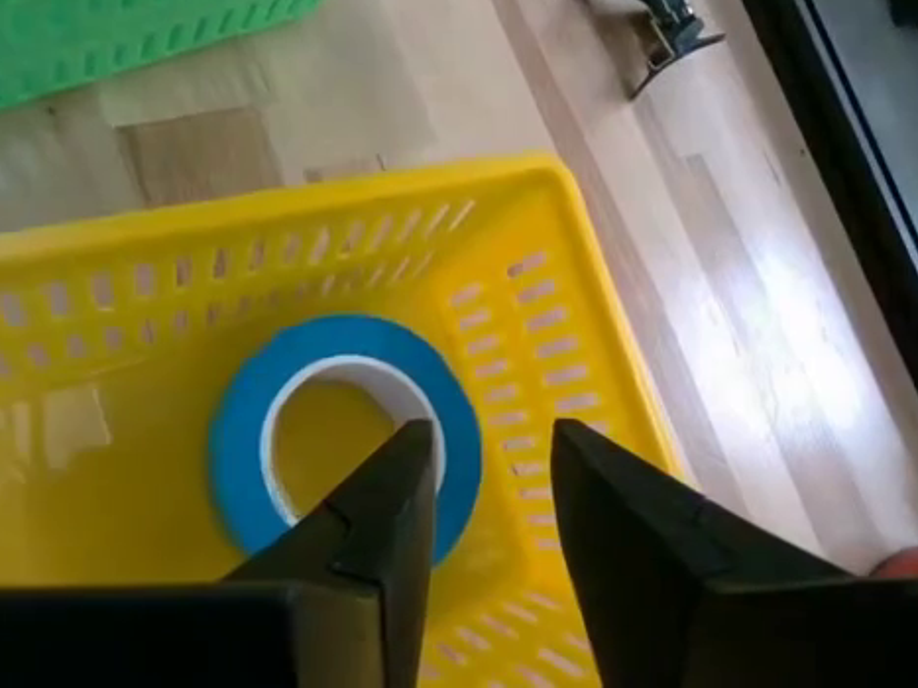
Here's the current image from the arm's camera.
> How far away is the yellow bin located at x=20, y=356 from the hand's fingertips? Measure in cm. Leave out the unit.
9.5
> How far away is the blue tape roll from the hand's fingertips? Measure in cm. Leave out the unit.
5.1
